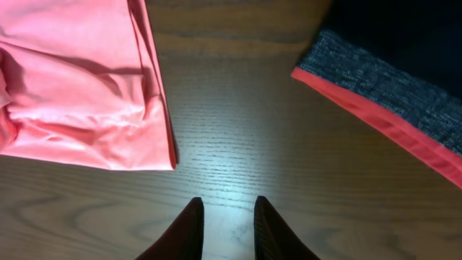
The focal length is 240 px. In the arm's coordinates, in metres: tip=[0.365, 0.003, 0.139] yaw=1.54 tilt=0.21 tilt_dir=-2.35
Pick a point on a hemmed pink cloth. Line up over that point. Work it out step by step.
Hemmed pink cloth: at (440, 158)
Going straight down, the gripper lands at: (252, 121)
Error right in the picture ≈ 0.170 m
Error up in the picture ≈ -0.023 m
Picture right, in the arm's axes = (cos(yaw), sin(yaw)) = (cos(1.54), sin(1.54)) = (0.031, 1.000)
Picture up, in the arm's axes = (-sin(yaw), cos(yaw)) = (-1.000, 0.031)
Move = error right × picture right + error up × picture up = 0.170 × (0.031, 1.000) + (-0.023) × (-1.000, 0.031) = (0.028, 0.169) m
Target = tip + move = (0.365, 0.003) + (0.028, 0.169) = (0.393, 0.172) m
Distance to move = √(0.028² + 0.169²) = 0.171 m
Already lined up (within 0.02 m)? 0.171 ≥ 0.02, so no
